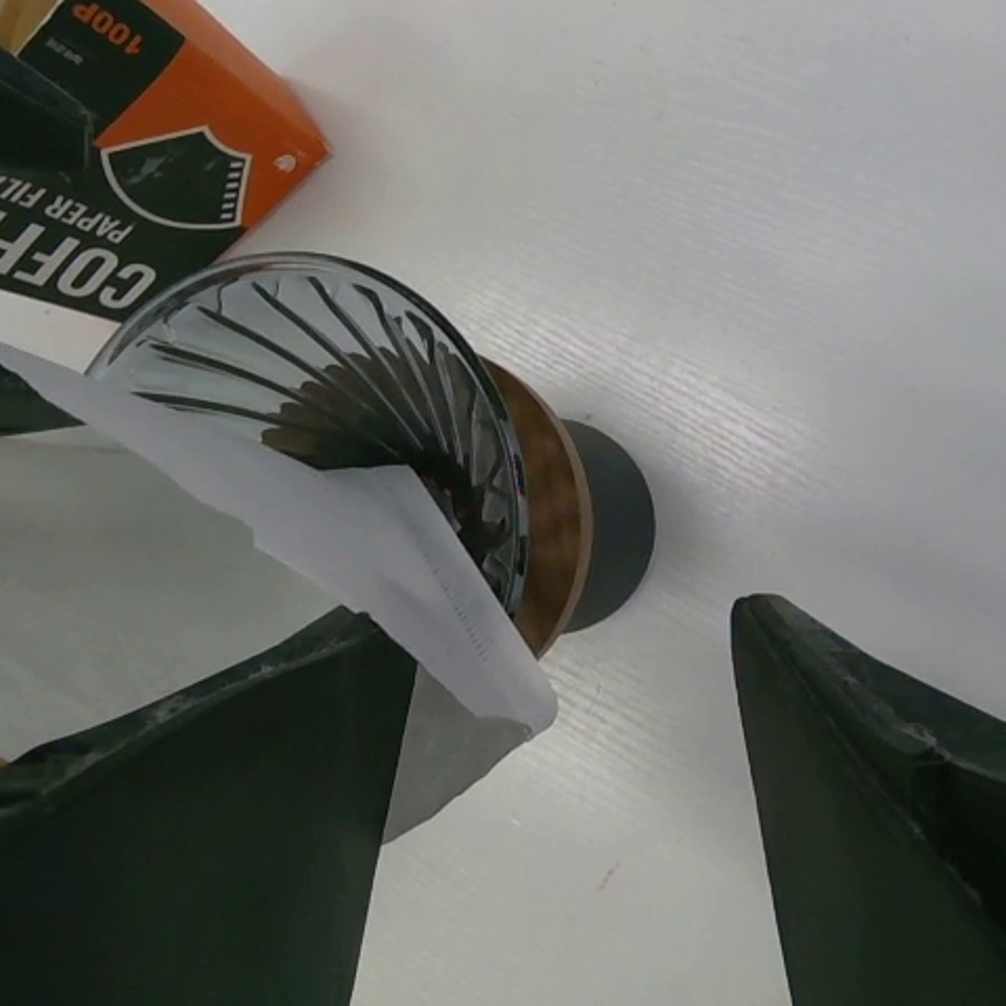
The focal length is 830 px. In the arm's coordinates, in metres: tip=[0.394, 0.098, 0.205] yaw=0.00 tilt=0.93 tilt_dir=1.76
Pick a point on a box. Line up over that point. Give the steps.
Box: pixel (206, 137)
Going straight down, the gripper lands at: (693, 558)
Error right in the picture ≈ -0.193 m
Error up in the picture ≈ 0.172 m
Picture right, in the arm's axes = (cos(yaw), sin(yaw)) = (cos(0.00), sin(0.00)) = (1.000, 0.000)
Picture up, in the arm's axes = (-sin(yaw), cos(yaw)) = (0.000, 1.000)
Move = error right · picture right + error up · picture up = -0.193 · (1.000, 0.000) + 0.172 · (0.000, 1.000) = (-0.193, 0.172) m
New position = tip + move = (0.394, 0.098) + (-0.193, 0.172) = (0.201, 0.270) m
Distance to move = √((-0.193)² + 0.172²) = 0.259 m
Lined up to begin with (within 0.02 m)? 0.259 ≥ 0.02, so no
